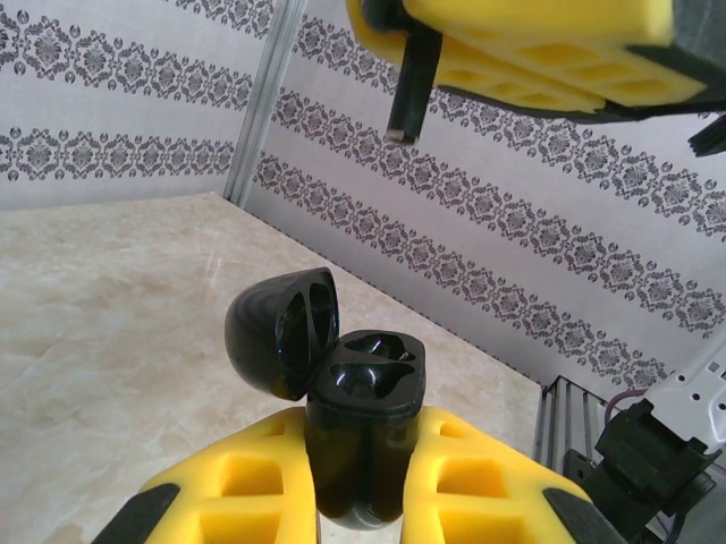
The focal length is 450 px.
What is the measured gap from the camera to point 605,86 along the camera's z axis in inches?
3.15

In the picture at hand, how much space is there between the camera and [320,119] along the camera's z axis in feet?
2.79

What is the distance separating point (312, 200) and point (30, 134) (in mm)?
471

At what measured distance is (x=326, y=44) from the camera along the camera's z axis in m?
0.81

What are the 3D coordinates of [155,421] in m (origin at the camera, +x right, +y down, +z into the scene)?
(-0.170, 0.124, 0.379)

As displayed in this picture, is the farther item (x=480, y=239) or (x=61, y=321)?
(x=480, y=239)

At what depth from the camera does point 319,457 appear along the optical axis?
76 millimetres

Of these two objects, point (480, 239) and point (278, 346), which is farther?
point (480, 239)

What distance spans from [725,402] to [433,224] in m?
0.50

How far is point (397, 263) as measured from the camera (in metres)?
0.85

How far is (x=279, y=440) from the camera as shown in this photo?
0.247 feet

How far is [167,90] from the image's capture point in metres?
0.70

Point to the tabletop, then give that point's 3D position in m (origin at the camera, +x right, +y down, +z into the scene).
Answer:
(103, 307), at (-0.271, 0.034, 0.477)

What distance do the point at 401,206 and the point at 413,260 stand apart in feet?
0.33

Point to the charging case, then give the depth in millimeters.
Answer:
(361, 435), 72 millimeters

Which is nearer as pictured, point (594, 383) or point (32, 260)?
point (32, 260)

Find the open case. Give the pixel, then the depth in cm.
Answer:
(365, 380), 8.4 cm

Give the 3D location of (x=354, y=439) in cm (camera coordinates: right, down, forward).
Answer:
(0.0, 2.6, 7.2)

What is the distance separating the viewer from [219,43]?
0.74 metres

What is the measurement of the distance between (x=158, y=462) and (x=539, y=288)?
624 millimetres
